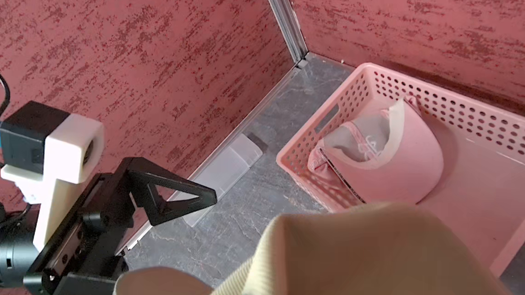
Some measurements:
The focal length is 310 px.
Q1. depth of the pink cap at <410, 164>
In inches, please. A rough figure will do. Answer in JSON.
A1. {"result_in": 20}

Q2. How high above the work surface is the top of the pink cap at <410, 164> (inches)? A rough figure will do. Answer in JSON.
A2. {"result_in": 2}

